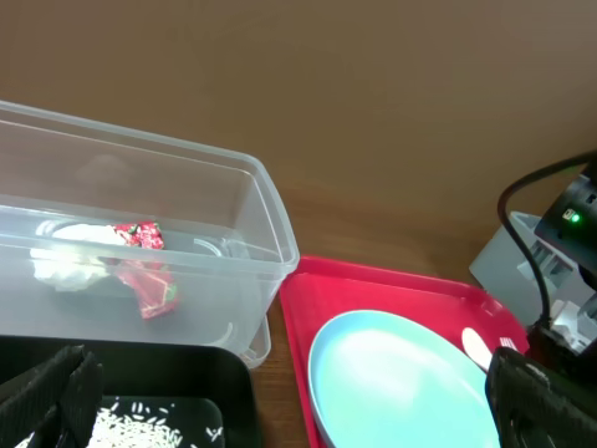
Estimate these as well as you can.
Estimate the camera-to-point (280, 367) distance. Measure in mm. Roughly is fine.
Approximately 324 mm.

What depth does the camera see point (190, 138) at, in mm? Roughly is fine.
Approximately 573 mm.

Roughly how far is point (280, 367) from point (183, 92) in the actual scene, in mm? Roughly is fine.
Approximately 387 mm.

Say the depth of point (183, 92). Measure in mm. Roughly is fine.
Approximately 538 mm.

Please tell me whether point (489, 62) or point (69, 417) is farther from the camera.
Point (489, 62).

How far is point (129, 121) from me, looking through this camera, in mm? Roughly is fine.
Approximately 543 mm.

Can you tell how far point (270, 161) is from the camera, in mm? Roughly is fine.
Approximately 616 mm.

